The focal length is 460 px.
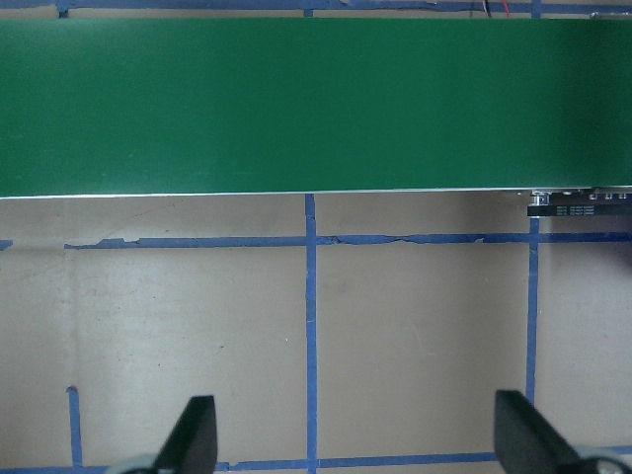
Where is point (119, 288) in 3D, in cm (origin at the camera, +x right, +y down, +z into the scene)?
(-20.2, 5.3, 46.9)

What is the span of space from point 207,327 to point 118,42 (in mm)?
278

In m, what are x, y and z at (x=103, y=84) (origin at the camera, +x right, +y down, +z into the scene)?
(-0.181, -0.129, 0.387)

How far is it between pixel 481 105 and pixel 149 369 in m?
0.414

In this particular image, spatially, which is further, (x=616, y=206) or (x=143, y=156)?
(x=616, y=206)

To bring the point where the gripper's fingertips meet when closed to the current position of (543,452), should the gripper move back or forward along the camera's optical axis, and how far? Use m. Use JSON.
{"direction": "back", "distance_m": 0.048}

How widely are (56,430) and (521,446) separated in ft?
1.649

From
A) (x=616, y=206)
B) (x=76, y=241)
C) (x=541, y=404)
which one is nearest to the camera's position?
(x=616, y=206)

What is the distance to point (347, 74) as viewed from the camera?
39.6 cm

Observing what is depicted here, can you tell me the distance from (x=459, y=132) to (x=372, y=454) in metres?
0.346

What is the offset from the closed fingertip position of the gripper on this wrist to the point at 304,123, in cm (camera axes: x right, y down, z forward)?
(-2.3, -15.5, 23.6)

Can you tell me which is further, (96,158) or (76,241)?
(76,241)

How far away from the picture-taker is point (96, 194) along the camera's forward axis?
39.1cm

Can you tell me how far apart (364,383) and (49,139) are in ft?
1.244

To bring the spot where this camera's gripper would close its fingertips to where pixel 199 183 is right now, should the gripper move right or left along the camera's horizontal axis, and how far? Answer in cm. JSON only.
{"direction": "left", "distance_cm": 11.3}

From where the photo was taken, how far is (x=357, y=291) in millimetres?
481

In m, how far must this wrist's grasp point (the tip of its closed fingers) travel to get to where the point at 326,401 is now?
0.349

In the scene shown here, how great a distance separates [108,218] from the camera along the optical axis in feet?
1.519

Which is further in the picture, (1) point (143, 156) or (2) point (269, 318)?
(2) point (269, 318)

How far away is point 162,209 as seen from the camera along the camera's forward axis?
0.465m

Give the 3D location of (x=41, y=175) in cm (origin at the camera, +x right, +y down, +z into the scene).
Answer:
(-23.4, -5.2, 38.8)

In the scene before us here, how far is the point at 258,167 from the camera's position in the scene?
1.298ft

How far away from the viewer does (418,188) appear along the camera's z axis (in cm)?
40.2

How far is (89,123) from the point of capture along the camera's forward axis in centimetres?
38.8

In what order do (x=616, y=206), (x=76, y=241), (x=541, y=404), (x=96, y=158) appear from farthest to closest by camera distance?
(x=541, y=404) → (x=76, y=241) → (x=616, y=206) → (x=96, y=158)

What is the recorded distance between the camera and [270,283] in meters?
0.476

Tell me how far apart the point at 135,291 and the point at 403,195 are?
293 millimetres
